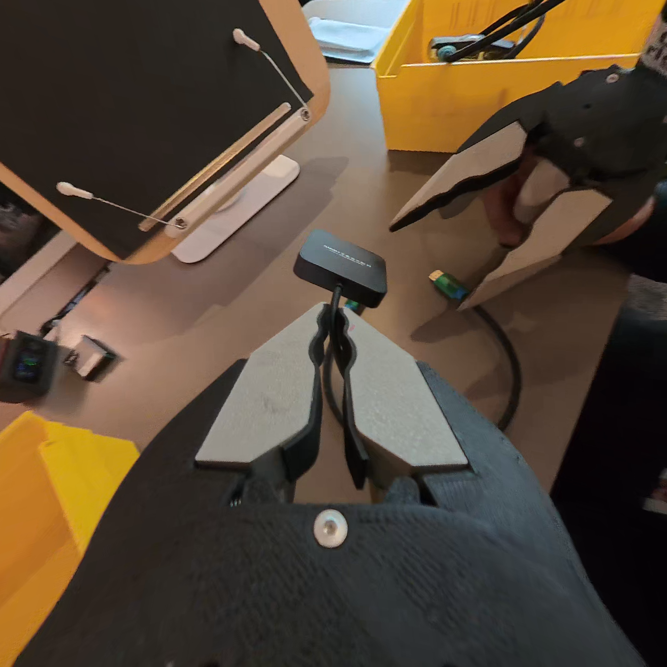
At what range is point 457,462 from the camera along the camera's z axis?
0.212ft

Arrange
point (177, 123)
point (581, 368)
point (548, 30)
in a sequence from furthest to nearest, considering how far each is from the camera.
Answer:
point (548, 30), point (177, 123), point (581, 368)

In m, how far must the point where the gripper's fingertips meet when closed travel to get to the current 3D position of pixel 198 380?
0.230

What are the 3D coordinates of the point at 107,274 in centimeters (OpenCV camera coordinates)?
(-33.6, -8.8, 41.6)

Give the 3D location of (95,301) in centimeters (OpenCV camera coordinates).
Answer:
(-33.7, -4.5, 39.7)

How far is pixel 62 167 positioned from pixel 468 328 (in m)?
0.393

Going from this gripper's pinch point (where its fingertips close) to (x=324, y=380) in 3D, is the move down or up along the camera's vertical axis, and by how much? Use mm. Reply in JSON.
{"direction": "down", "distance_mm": 62}

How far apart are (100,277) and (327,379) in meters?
0.400

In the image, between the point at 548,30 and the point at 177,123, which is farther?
the point at 548,30

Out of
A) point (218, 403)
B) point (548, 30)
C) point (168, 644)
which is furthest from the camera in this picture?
point (548, 30)

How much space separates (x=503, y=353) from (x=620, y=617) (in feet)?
0.813

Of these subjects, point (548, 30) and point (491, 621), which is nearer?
point (491, 621)

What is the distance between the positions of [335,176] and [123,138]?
25.0 cm

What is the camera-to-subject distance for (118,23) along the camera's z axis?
0.783 feet

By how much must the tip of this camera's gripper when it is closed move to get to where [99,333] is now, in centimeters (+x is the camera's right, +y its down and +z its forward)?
(-31.0, 1.4, 21.9)

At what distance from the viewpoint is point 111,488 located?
0.722 feet

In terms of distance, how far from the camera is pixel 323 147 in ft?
1.433

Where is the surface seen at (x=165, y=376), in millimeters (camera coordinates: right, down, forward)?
(-193, 50, 323)

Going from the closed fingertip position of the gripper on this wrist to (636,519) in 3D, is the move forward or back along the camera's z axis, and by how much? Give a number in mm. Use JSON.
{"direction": "forward", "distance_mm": 100}

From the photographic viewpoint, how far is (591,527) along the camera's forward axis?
265mm

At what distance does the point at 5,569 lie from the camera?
10.24 inches

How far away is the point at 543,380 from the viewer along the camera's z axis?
24.4 centimetres

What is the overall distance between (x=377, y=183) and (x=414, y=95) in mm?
98

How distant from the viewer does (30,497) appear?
24.0 centimetres

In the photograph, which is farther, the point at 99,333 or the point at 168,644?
the point at 99,333

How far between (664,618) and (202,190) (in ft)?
1.861

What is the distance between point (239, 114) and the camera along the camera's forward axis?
0.985 feet
